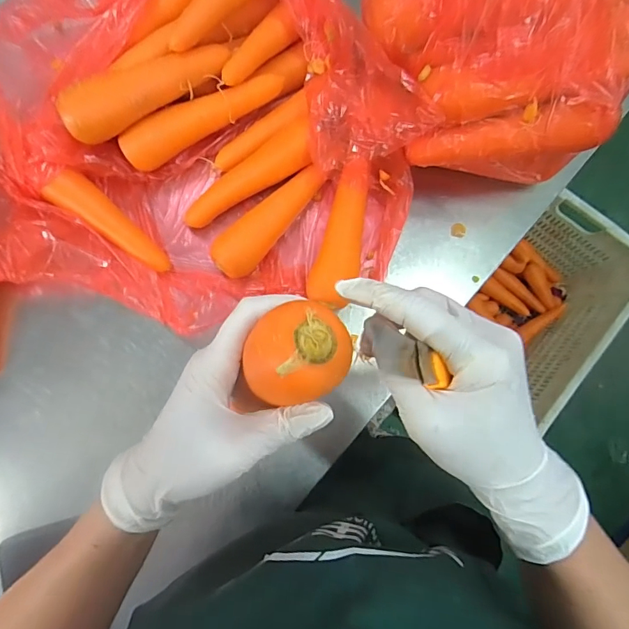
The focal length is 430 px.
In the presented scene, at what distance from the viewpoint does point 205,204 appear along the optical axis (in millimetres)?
457

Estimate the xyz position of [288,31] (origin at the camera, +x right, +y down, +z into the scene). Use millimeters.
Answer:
(-26, -291, 438)

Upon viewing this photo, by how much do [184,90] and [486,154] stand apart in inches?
11.70

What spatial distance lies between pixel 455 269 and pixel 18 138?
46.6 centimetres

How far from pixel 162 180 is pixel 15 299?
21.2 centimetres

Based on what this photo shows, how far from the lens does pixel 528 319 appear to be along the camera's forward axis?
1155 millimetres

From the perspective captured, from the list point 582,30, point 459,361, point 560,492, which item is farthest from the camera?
point 582,30

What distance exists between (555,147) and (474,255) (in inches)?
5.10

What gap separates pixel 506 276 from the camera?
1.142m

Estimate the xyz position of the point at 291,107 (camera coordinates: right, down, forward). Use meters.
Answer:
(-0.024, -0.217, 0.448)

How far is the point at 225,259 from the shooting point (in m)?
0.435

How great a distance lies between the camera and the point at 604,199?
1262 millimetres

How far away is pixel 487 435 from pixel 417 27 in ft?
1.071

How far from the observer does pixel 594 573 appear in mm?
225

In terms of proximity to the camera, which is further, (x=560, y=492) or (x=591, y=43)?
(x=591, y=43)

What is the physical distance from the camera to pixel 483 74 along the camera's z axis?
34.7 centimetres

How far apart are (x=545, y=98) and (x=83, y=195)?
1.467 feet

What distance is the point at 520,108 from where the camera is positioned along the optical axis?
35.9cm

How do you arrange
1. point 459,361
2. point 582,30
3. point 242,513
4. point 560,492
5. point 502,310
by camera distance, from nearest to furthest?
1. point 459,361
2. point 560,492
3. point 582,30
4. point 242,513
5. point 502,310

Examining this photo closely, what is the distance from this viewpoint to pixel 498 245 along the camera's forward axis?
46.5 centimetres

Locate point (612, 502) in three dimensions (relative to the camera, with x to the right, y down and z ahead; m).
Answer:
(0.733, 0.461, 1.072)
